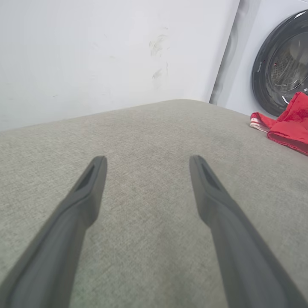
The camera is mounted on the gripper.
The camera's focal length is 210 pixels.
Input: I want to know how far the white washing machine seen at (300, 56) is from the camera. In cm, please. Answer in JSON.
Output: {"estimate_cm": 94.6}
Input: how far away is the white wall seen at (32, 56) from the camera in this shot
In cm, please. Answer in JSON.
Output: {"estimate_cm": 41.6}
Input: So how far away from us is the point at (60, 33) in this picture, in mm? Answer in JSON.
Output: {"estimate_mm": 438}
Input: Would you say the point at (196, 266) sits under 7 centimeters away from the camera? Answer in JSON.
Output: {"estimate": false}
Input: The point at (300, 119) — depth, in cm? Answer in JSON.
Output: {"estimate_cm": 37.2}
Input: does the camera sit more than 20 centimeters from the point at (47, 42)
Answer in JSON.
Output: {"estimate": true}
